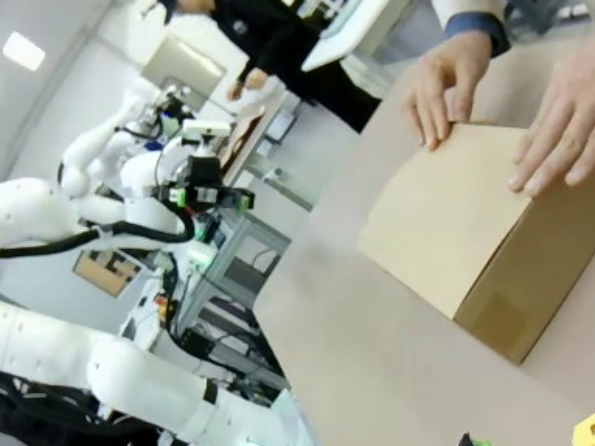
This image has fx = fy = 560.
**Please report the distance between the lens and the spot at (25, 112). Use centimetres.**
Approximately 498.0 cm

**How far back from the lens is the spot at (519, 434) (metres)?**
Approximately 0.403 m

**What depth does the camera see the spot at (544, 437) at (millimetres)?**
Approximately 380 mm

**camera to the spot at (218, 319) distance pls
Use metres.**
Approximately 2.908 m

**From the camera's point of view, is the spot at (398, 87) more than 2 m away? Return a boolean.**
False

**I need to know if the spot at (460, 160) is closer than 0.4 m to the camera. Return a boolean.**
False

